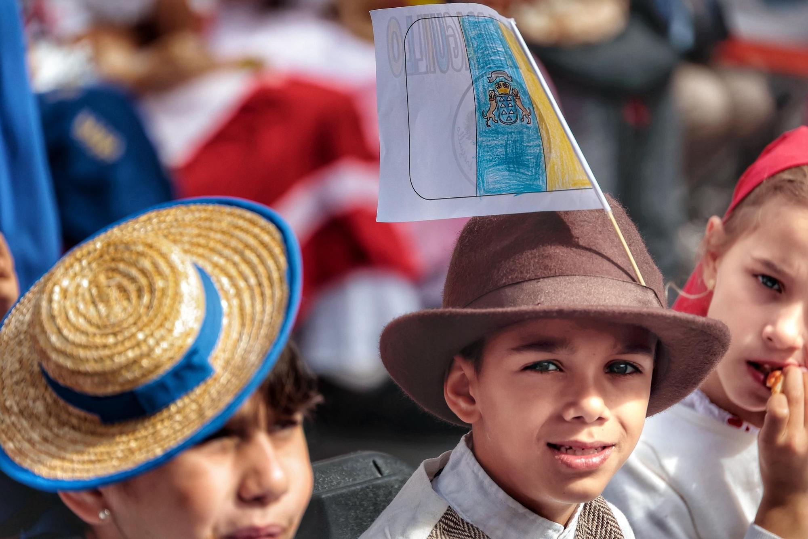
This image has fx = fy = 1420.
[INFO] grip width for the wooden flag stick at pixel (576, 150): 4 mm.
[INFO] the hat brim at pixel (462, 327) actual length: 259 mm.
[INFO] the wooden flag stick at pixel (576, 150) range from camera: 1044 mm.
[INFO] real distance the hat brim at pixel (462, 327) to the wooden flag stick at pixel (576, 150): 155 mm.
